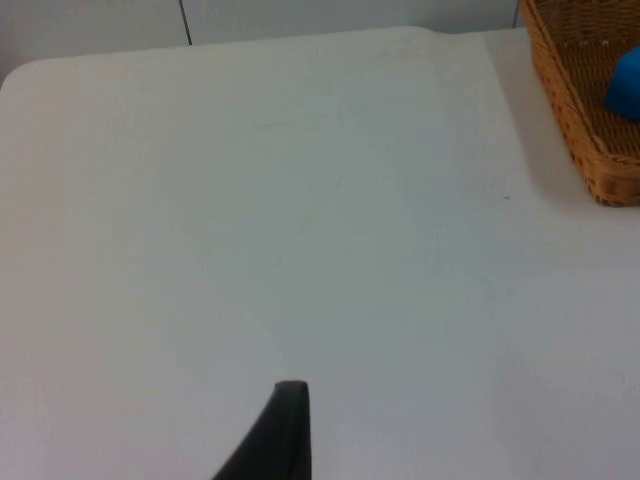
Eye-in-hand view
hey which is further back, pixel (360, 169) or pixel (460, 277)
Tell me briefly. Pixel (360, 169), by depth.
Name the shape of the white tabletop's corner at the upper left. Rounded
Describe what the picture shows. A mostly empty white tabletop is seen from above, with part of a brown wicker basket holding a blue object at the upper right and a dark gripper finger at the bottom edge.
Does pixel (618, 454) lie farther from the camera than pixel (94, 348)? no
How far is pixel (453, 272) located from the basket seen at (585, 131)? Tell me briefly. Looks like 6.3 in.
